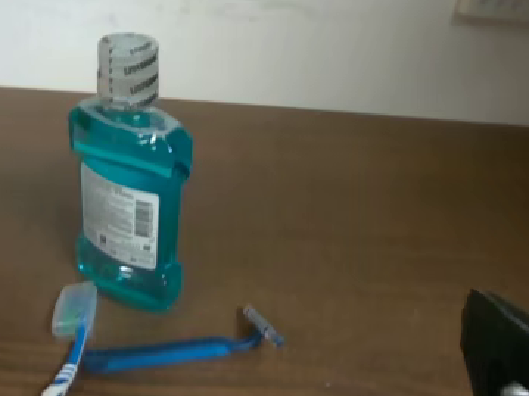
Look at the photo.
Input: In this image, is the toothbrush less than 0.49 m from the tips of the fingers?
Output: Yes.
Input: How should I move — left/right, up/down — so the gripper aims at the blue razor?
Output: 0.002 m left, 0.157 m down.
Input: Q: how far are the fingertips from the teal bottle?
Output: Around 0.174 m.
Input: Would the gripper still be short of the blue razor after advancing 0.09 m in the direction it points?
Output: Yes.
